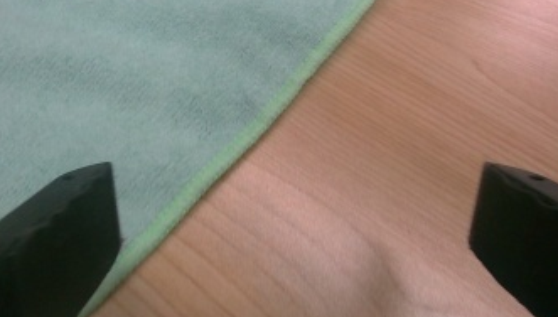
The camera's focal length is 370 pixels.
Need depth of the spot at pixel [105, 83] from the camera. Give it in centimetres. Round it. -> about 16 cm
Need depth of the spot at pixel [511, 39] from the camera. Give it in centimetres. Round it. -> about 18 cm
Need depth of the spot at pixel [273, 245] from the camera. Give it in centimetres. Round it. -> about 13 cm
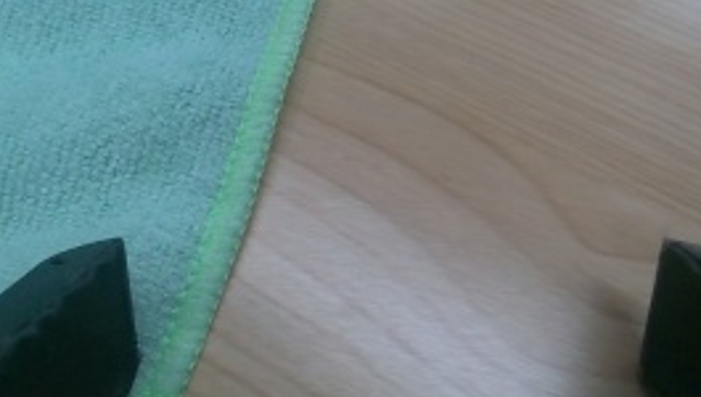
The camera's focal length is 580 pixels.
Need depth of the spot at pixel [519, 125] from the camera. Give it in centimetres. Round it. -> about 12 cm
Need depth of the spot at pixel [104, 387] from the camera. Give it in centimetres. Round it. -> about 8 cm
Need depth of the spot at pixel [51, 125] from the camera. Give it in centimetres. Round it. -> about 11 cm
